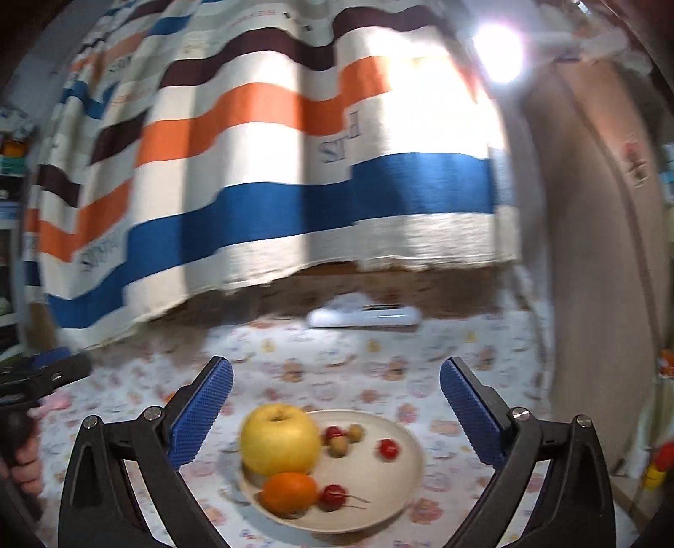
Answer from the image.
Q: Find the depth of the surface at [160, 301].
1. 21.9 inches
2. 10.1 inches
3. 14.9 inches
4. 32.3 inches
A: 2. 10.1 inches
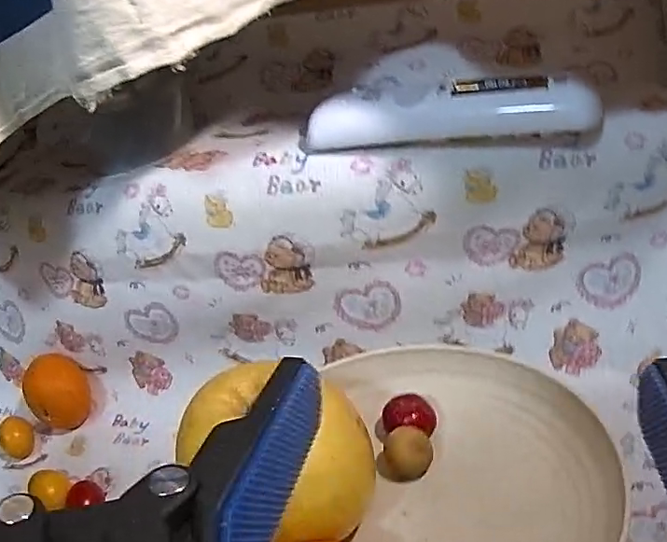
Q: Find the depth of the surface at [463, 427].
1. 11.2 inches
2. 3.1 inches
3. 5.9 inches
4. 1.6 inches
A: 1. 11.2 inches
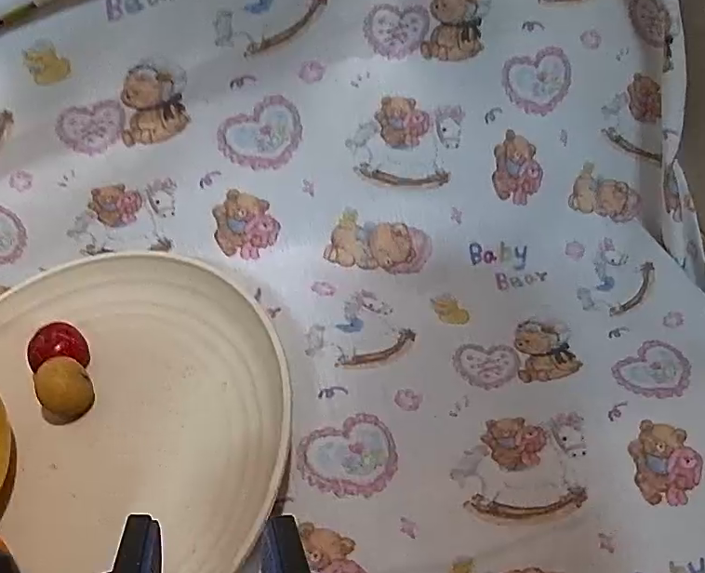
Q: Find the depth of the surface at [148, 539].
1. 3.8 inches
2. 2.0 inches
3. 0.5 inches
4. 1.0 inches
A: 1. 3.8 inches
